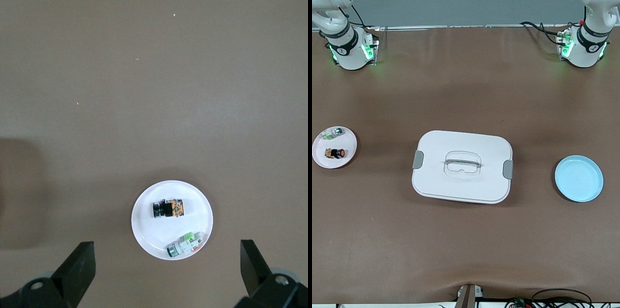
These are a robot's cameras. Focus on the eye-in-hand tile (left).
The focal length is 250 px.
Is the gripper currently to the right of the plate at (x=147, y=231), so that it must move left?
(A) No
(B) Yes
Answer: B
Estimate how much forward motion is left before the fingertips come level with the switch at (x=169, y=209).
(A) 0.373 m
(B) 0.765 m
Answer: A
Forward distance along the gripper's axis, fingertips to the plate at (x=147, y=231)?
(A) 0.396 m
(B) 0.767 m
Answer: A
